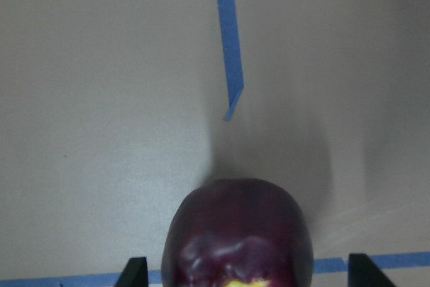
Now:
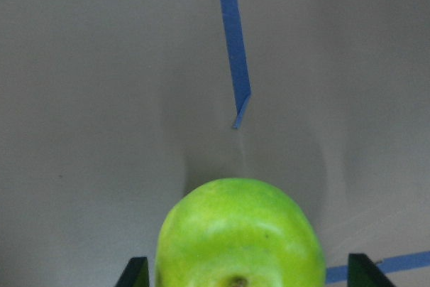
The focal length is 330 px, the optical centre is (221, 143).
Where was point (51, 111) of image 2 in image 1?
[57, 96]
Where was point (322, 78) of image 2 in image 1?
[317, 73]
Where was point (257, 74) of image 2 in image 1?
[250, 67]
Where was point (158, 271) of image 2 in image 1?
moved
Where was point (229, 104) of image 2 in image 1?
[222, 96]
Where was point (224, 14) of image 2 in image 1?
[220, 5]
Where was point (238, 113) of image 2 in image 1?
[230, 105]
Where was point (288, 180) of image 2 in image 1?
[277, 172]
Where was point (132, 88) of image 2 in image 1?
[130, 77]
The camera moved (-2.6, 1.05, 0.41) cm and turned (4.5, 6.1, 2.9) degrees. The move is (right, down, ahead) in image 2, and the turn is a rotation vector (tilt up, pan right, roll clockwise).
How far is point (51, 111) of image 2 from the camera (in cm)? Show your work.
Same point in image 1: (57, 96)
Lens distortion: small
With the camera's turn undone = (57, 96) rotated by (-4.5, -6.1, -2.9) degrees = (10, 130)
Disparity in x = 10 - 51 = -41 px
Pixels from centre = 10 - 221 = -211 px
Depth = (focal length · move right - pixels from centre · move ahead) / disparity = (330 · (-2.6) - (-211) · 0.41) / (-41) = (-858 - (-86.51)) / (-41) = -771.49 / (-41) = 18.8 cm
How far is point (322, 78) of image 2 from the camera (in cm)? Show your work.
Same point in image 1: (317, 73)
Lens distortion: small
With the camera's turn undone = (317, 73) rotated by (-4.5, -6.1, -2.9) degrees = (276, 97)
Disparity in x = 276 - 322 = -46 px
Pixels from centre = 276 - 221 = 55 px
Depth = (focal length · move right - pixels from centre · move ahead) / disparity = (330 · (-2.6) - 55 · 0.41) / (-46) = (-858 - 22.55) / (-46) = -880.55 / (-46) = 19.1 cm
